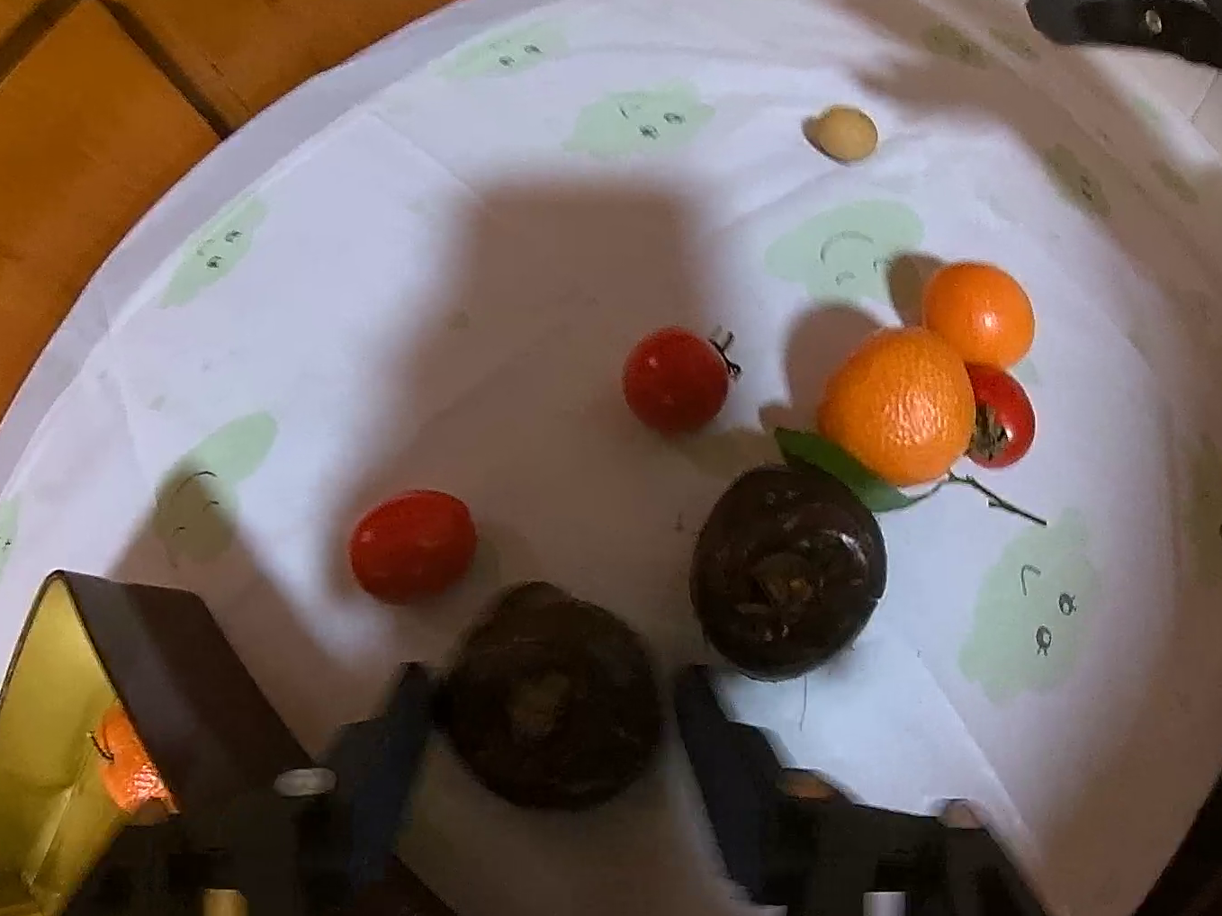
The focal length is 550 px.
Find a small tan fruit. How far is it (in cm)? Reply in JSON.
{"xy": [844, 131], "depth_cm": 14.0}
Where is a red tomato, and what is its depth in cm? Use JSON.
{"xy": [414, 545], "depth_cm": 12.1}
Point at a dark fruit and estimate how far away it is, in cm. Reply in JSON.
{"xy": [789, 561], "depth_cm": 10.1}
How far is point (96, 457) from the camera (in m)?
0.178
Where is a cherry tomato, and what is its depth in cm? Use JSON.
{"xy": [1004, 432], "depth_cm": 10.5}
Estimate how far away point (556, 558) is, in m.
0.135
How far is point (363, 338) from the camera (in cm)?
16.1
